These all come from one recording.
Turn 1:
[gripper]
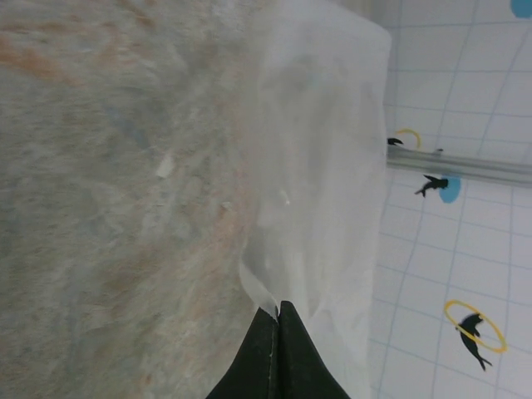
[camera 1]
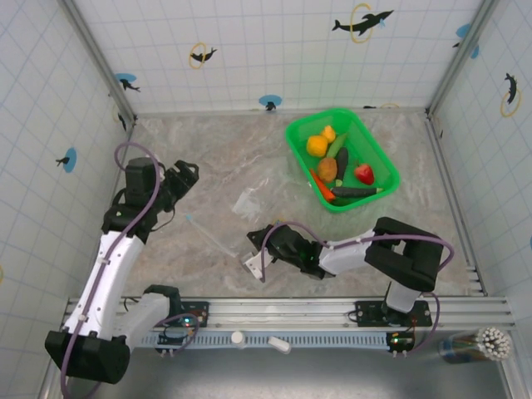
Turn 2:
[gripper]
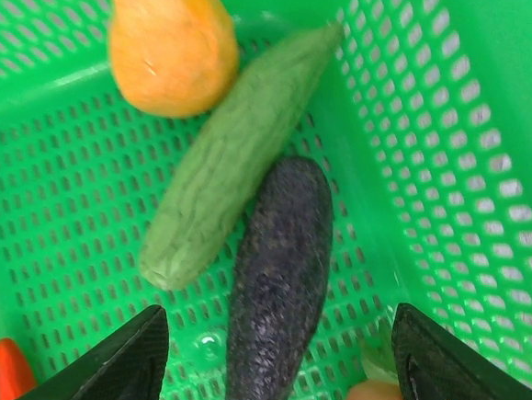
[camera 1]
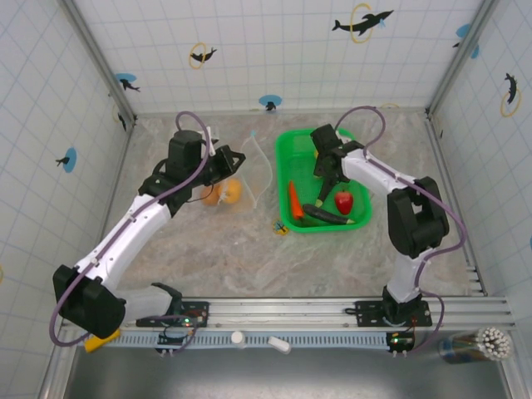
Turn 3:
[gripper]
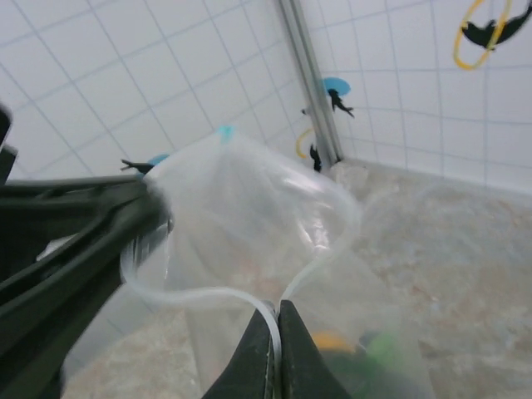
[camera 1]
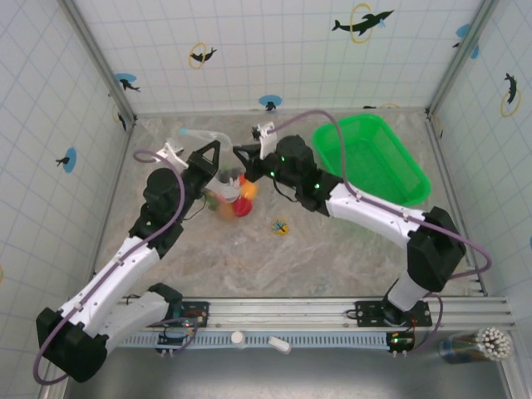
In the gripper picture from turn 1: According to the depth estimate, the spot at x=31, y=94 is three inches from the camera.
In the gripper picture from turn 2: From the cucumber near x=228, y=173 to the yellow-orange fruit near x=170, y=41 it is two inches.
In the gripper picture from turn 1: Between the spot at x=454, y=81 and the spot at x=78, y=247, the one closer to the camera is the spot at x=78, y=247.
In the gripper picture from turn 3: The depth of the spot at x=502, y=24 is sixteen inches.
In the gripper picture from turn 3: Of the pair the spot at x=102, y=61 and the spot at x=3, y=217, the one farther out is the spot at x=102, y=61.
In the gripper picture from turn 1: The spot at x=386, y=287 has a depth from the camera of twenty-six inches.
